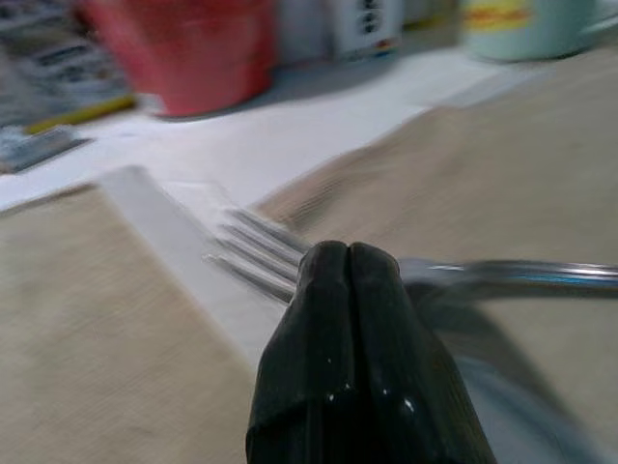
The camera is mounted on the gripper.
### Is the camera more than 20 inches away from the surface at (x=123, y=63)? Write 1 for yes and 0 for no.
0

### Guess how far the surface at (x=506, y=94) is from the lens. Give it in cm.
~21.5 centimeters

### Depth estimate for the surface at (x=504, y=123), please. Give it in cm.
~19.0 centimeters

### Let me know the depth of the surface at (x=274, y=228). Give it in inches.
~6.0 inches

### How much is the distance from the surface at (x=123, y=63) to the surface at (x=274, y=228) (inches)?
~7.2 inches

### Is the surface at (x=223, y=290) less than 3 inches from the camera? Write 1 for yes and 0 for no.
0

